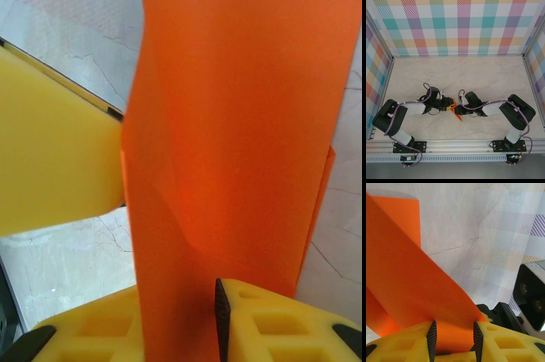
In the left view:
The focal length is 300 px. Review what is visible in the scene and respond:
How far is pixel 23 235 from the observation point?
278mm

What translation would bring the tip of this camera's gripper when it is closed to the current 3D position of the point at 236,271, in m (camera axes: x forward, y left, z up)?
(0.003, -0.015, 0.006)

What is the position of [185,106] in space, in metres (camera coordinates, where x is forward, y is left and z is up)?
(0.108, -0.002, 0.027)

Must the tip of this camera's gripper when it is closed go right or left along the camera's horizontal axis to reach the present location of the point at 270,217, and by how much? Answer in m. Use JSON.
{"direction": "right", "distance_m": 0.024}

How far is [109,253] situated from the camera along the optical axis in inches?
6.60

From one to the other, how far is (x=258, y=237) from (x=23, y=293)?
0.261 metres

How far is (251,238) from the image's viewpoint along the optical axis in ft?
0.311

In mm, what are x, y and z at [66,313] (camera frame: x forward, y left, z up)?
(70, 27, -31)

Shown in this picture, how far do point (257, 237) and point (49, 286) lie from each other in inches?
7.69

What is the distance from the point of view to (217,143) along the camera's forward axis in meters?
0.102

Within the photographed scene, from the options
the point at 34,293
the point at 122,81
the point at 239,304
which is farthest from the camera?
the point at 34,293

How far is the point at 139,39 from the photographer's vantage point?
0.504ft

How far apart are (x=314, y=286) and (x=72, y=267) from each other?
0.163 m

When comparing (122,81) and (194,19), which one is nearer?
(194,19)

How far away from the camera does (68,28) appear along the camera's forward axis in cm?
21.9

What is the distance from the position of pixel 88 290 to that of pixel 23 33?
263 mm

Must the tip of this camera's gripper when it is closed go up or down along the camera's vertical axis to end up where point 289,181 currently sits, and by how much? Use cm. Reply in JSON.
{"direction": "up", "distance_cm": 3.5}

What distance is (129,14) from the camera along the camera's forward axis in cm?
16.1

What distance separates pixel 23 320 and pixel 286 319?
0.920 feet

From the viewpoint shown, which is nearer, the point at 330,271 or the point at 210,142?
the point at 330,271

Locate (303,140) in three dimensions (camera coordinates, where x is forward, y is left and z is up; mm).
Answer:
(87, -36, 12)

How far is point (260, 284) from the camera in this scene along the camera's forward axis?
0.306ft

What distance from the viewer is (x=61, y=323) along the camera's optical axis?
0.066m

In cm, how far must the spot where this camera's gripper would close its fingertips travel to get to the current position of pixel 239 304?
2.4

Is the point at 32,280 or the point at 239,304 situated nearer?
the point at 239,304

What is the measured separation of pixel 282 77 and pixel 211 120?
27 mm

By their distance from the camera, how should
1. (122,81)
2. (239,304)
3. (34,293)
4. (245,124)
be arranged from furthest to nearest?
(34,293)
(122,81)
(245,124)
(239,304)
